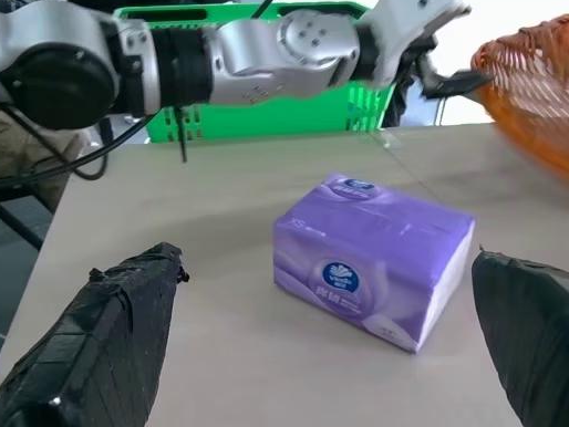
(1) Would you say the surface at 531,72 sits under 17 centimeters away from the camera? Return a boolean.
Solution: False
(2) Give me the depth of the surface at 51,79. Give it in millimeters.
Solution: 250 millimeters
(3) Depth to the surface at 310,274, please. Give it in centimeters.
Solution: 29 centimeters
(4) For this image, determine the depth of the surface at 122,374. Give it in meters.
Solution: 0.07 meters
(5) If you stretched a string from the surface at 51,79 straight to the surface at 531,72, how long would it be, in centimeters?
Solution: 39 centimeters
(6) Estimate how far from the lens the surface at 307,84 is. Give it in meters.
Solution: 0.33 meters
